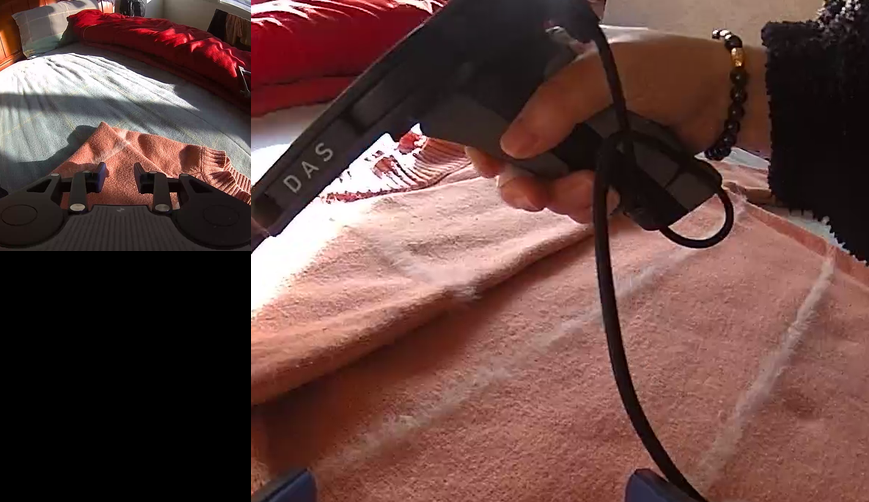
Measured in 3D, the distance from the spot at (571, 413) to the spot at (762, 122) is 5.9in.
In this image, the depth of the spot at (460, 413) is roughly 7.3in.
Measured point to point, the spot at (729, 47) and the spot at (509, 187) are 4.6in apart.
The distance from the camera to the spot at (432, 38) is 6.3in.
The photo places the spot at (509, 187) at a depth of 8.6in.
The nearer to the camera, of the spot at (450, 265) and the spot at (729, 47), is the spot at (729, 47).
The distance from the spot at (460, 413) to the spot at (450, 265) is 4.2in.
Looking through the camera, the spot at (762, 122) is about 9.0in away.
